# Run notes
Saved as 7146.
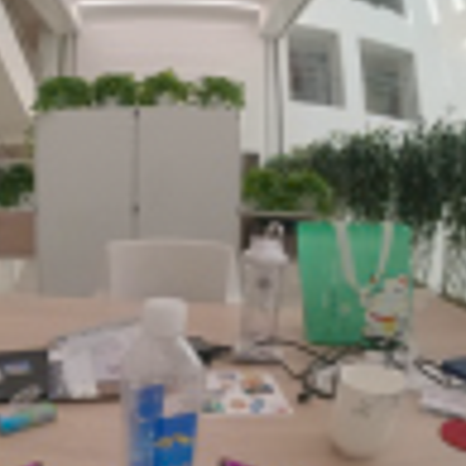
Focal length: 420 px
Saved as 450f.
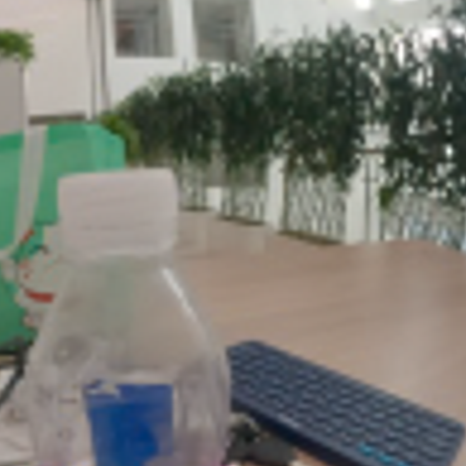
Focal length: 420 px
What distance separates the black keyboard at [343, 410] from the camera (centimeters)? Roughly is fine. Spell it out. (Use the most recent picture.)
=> Thirty centimetres.
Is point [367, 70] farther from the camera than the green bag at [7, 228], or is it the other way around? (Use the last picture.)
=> Point [367, 70].
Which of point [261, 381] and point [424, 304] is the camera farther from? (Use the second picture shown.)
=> Point [424, 304].
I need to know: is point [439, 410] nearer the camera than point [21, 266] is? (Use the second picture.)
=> Yep.
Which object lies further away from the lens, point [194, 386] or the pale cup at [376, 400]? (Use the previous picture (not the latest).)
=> The pale cup at [376, 400].
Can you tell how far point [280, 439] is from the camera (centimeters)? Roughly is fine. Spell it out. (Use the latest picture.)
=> Twenty-nine centimetres.
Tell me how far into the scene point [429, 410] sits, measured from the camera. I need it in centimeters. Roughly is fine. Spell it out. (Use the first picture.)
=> Fifty-four centimetres.
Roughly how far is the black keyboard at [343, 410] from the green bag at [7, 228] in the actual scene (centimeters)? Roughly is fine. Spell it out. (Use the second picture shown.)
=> Thirty-seven centimetres.
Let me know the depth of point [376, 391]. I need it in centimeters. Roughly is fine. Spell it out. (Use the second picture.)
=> Thirty-four centimetres.
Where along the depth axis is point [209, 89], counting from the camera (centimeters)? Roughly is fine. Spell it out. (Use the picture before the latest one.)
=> Three hundred twenty-two centimetres.
